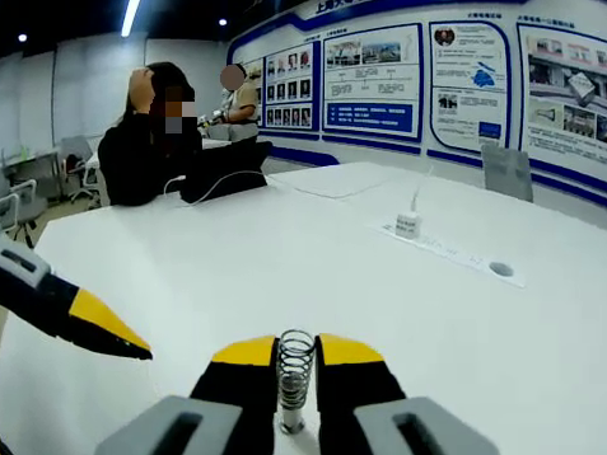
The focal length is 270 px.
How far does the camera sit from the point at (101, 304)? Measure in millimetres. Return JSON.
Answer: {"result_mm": 104}
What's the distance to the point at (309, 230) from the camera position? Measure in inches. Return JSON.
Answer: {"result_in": 17.4}
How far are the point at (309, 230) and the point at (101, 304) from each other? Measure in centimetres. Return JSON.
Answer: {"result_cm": 35.7}
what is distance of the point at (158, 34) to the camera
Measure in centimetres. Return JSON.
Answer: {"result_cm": 305.7}
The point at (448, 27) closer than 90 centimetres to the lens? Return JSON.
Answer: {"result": false}
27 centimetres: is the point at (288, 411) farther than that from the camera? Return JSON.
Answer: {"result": false}
